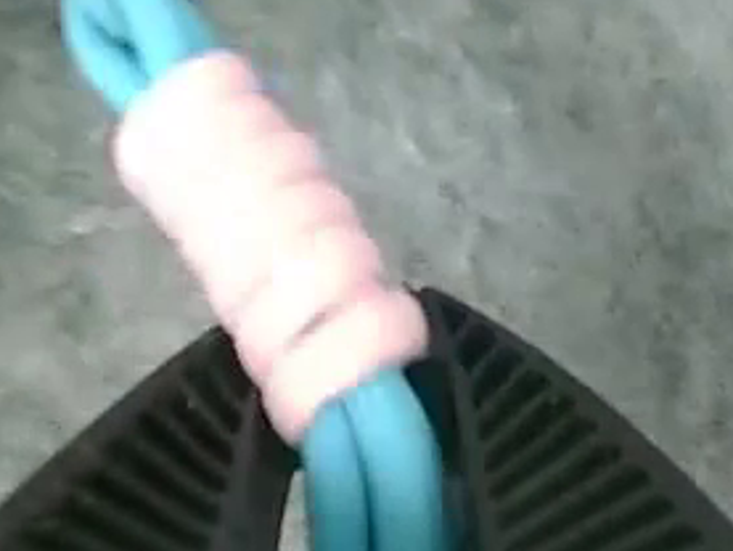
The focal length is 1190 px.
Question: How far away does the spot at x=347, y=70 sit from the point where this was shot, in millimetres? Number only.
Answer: 202

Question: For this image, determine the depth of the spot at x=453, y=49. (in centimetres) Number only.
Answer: 20.3

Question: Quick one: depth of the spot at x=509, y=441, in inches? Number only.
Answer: 4.3

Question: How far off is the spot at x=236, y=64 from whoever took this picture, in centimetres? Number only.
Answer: 12.3

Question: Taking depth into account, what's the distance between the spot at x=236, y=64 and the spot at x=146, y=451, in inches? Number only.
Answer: 1.6

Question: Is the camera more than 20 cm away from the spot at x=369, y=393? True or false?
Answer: false

